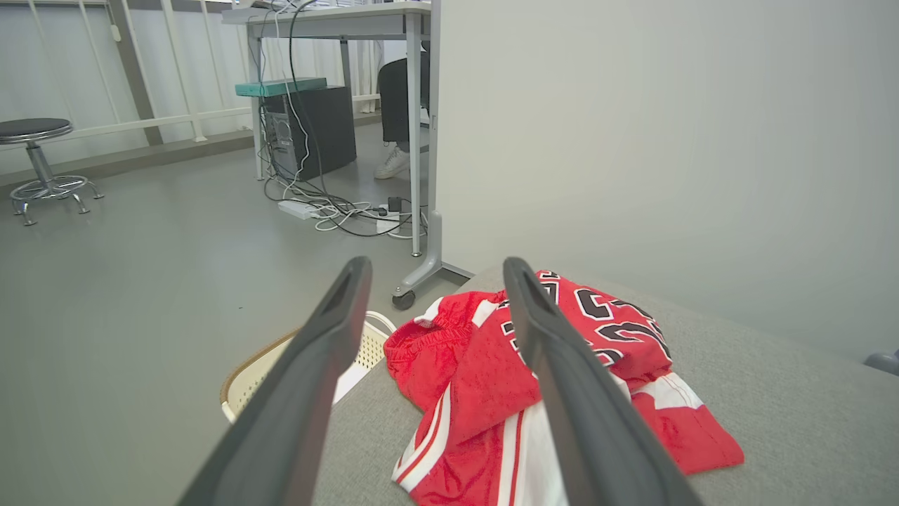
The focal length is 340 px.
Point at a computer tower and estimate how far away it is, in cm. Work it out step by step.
Pixel: (323, 106)
Edge pixels: (266, 141), (353, 127)
Apparent size = √((353 - 266)² + (141 - 127)²) = 88 px
Actual size ≈ 46.3 cm
Distance from the camera = focal length × actual size / apparent size = 340 × 46.3 / 88 = 178.9 cm
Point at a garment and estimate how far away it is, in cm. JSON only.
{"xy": [479, 455], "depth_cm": 26.0}
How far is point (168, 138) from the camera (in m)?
2.187
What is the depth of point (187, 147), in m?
2.212
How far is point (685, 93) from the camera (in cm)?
58.6
